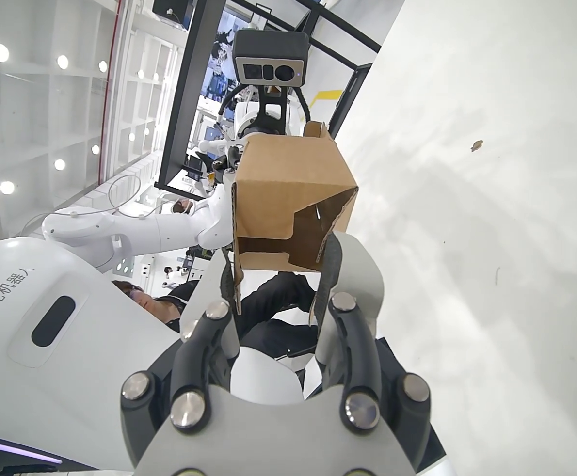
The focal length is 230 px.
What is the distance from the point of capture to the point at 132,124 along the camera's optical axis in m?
4.575

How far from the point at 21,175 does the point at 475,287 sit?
4.896 m

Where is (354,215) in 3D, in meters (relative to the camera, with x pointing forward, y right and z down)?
(0.457, 0.121, -0.036)

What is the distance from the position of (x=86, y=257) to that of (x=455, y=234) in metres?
0.597

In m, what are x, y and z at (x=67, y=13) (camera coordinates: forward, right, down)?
(2.838, -3.094, -3.178)

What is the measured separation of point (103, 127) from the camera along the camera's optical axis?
4225mm

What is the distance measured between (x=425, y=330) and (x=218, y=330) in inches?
10.47

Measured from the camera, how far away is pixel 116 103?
13.525ft

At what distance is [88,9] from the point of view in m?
3.133

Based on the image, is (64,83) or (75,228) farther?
(64,83)

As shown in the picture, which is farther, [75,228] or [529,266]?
[75,228]

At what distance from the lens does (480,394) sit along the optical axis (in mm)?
196

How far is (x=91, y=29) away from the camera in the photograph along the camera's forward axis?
3.361 m

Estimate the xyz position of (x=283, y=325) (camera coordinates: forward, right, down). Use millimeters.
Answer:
(860, -28, 331)

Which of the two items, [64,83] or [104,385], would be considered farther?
[64,83]

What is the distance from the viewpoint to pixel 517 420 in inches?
6.56

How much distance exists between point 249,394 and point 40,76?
4.823m

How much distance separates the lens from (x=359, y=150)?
517 millimetres

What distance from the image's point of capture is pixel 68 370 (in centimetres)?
24.4

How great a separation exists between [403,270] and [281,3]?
186.96 inches

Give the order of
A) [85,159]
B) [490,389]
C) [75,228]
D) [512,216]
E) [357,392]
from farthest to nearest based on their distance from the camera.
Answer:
[85,159]
[75,228]
[512,216]
[490,389]
[357,392]

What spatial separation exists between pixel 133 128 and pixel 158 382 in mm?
6056

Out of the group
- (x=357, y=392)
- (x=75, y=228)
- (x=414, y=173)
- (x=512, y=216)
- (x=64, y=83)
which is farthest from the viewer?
(x=64, y=83)
